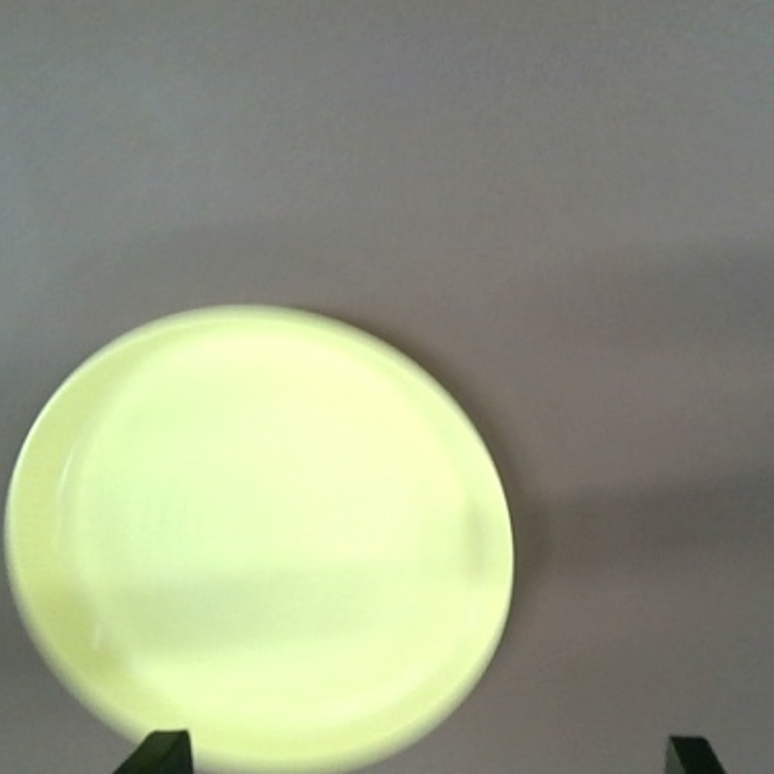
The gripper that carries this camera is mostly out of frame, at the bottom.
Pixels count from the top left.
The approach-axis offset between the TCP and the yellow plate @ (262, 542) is 14.5 centimetres.
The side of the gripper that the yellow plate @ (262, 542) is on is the left.
